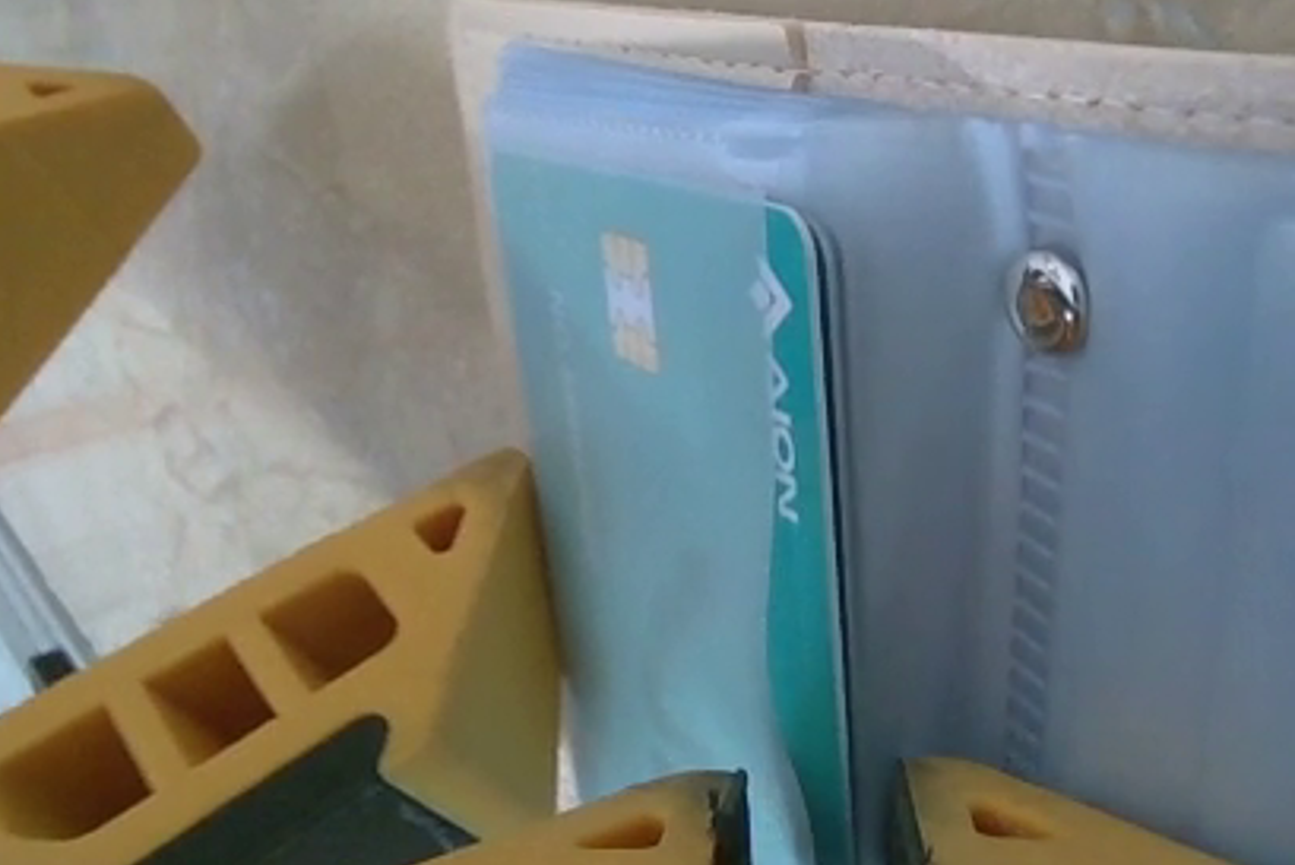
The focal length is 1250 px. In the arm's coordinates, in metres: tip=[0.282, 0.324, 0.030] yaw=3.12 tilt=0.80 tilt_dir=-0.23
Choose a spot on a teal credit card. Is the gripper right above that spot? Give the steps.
Teal credit card: at (656, 568)
Where the gripper would land: (853, 798)
Error right in the image ~ -0.025 m
Error up in the image ~ 0.009 m
Image right, in the arm's axes = (cos(yaw), sin(yaw)) = (cos(3.12), sin(3.12)) = (-1.000, 0.022)
Image up, in the arm's axes = (-sin(yaw), cos(yaw)) = (-0.022, -1.000)
Move = error right * image right + error up * image up = -0.025 * (-1.000, 0.022) + 0.009 * (-0.022, -1.000) = (0.025, -0.010) m
New position = tip + move = (0.282, 0.324) + (0.025, -0.010) = (0.307, 0.314) m
Length of the move = sqrt(0.025**2 + (-0.010)**2) = 0.027 m
Lined up (within 0.02 m)? 0.027 >= 0.02, so no
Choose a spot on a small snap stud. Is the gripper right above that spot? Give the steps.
Small snap stud: at (1052, 296)
Where the gripper would land: (853, 798)
Error right in the image ~ 0.011 m
Error up in the image ~ 0.040 m
Image right, in the arm's axes = (cos(yaw), sin(yaw)) = (cos(3.12), sin(3.12)) = (-1.000, 0.022)
Image up, in the arm's axes = (-sin(yaw), cos(yaw)) = (-0.022, -1.000)
Move = error right * image right + error up * image up = 0.011 * (-1.000, 0.022) + 0.040 * (-0.022, -1.000) = (-0.012, -0.040) m
New position = tip + move = (0.282, 0.324) + (-0.012, -0.040) = (0.270, 0.284) m
Length of the move = sqrt((-0.012)**2 + (-0.040)**2) = 0.042 m
Lined up (within 0.02 m)? 0.042 >= 0.02, so no
